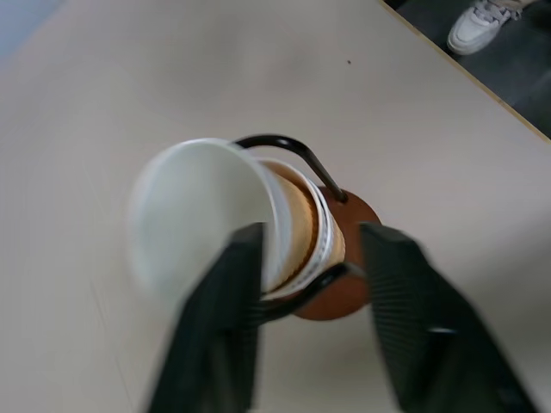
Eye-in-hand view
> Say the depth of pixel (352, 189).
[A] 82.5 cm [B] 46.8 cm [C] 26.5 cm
C
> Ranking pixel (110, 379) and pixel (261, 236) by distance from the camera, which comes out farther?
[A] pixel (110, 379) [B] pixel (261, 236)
A
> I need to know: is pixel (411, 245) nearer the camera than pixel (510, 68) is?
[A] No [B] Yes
B
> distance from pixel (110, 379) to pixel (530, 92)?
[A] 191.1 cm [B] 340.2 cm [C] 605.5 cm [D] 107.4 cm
D
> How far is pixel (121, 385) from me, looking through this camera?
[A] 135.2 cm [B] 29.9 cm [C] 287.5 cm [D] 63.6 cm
B
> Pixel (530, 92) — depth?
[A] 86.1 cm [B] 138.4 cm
A
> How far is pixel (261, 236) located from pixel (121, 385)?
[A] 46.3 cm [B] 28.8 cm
B
